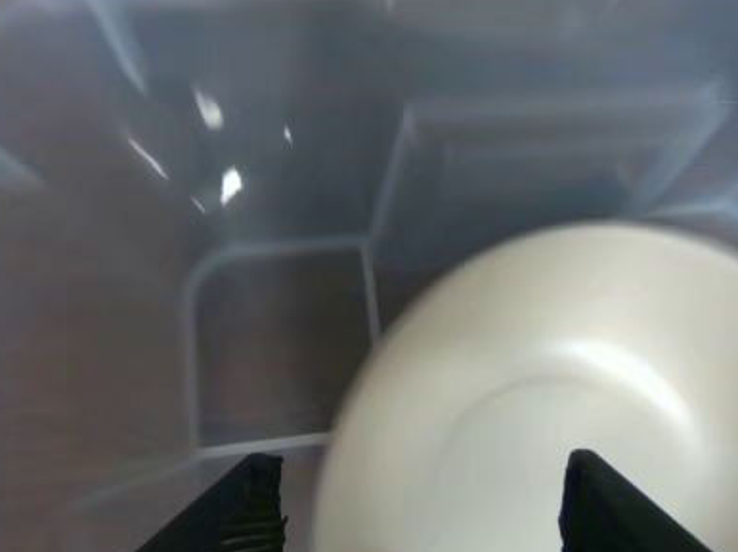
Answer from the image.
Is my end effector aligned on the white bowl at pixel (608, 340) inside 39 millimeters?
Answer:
No.
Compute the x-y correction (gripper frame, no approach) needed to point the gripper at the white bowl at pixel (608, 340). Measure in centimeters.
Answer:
6.7 centimeters right, then 4.1 centimeters down.
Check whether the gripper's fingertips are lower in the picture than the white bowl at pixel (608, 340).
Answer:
Yes.
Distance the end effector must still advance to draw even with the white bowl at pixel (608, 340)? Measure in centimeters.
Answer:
10.3 centimeters.
